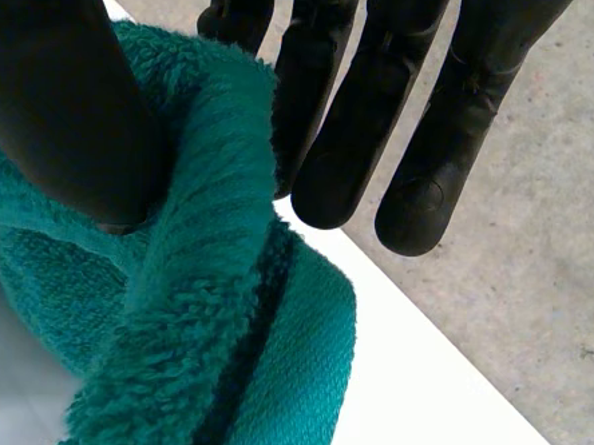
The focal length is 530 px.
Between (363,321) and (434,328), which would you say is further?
(434,328)

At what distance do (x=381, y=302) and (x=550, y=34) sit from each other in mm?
356

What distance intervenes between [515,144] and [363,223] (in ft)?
0.679

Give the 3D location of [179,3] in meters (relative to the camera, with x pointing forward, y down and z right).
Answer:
(0.828, -0.346, -0.185)

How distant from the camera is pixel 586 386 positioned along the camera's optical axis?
0.624 metres

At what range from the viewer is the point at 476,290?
2.192ft

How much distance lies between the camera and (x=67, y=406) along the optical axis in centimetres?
23.2

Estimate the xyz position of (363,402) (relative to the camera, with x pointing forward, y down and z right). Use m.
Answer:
(0.410, 0.140, 0.051)

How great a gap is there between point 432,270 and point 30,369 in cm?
54.4

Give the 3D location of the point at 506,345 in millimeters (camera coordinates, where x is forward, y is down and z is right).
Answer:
(657, 150, 252)

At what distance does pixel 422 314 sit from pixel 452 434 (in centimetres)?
22.6

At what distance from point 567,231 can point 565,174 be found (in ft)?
0.214

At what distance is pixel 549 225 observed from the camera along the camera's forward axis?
24.87 inches

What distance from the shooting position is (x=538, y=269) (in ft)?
2.095

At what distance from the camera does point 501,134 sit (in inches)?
25.52

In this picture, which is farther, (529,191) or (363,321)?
(529,191)

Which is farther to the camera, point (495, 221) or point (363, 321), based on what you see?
point (495, 221)

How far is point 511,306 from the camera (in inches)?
25.71

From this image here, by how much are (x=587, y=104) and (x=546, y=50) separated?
77 mm

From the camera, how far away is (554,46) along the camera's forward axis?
0.620 m

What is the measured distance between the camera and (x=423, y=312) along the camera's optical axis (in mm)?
696
